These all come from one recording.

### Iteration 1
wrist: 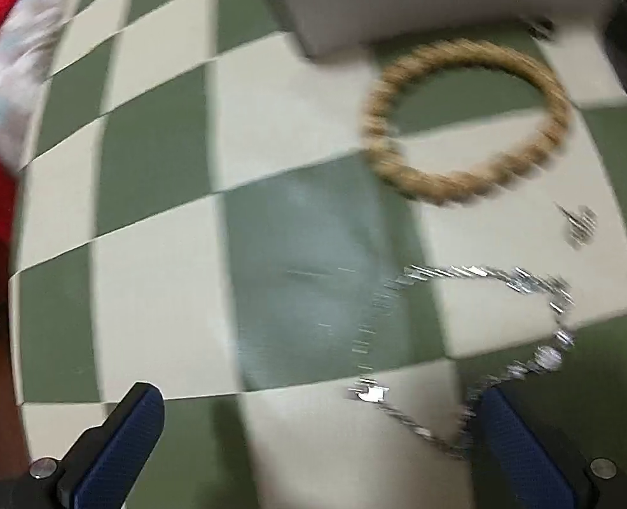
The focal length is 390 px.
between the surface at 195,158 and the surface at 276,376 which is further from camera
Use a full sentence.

Comparing how far the surface at 195,158 and the surface at 276,376 are from the camera, the farther is the surface at 195,158.

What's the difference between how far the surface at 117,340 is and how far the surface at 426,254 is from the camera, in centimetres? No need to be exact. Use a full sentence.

How much farther the surface at 117,340 is than the surface at 426,254 from the camera: 3 cm.


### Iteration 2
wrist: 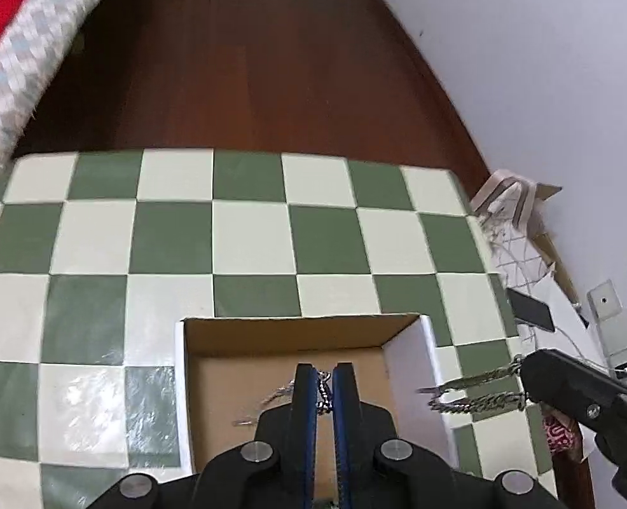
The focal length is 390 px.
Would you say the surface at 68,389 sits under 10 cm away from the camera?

nope

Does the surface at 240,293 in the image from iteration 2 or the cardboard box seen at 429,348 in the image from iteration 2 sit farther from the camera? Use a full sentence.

In terms of distance to the camera, between the surface at 240,293 in the image from iteration 2 and the cardboard box seen at 429,348 in the image from iteration 2 the larger belongs to the surface at 240,293 in the image from iteration 2.

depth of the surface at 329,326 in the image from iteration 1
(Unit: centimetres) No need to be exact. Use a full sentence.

The surface at 329,326 in the image from iteration 1 sits 13 cm from the camera.

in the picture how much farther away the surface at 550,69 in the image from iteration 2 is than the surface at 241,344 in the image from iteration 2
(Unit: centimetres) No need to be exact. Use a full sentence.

Measured from the camera, the surface at 550,69 in the image from iteration 2 sits behind the surface at 241,344 in the image from iteration 2 by 57 cm.

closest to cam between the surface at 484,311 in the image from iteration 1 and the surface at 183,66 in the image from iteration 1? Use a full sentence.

Checking the surface at 484,311 in the image from iteration 1 against the surface at 183,66 in the image from iteration 1, the one with less depth is the surface at 484,311 in the image from iteration 1.

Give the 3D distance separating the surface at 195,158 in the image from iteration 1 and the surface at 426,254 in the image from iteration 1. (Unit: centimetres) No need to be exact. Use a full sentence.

The distance from the surface at 195,158 in the image from iteration 1 to the surface at 426,254 in the image from iteration 1 is 10 cm.

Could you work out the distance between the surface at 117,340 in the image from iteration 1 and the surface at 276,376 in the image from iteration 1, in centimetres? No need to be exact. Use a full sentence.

In the real scene, the surface at 117,340 in the image from iteration 1 and the surface at 276,376 in the image from iteration 1 are separated by 8 cm, point to point.

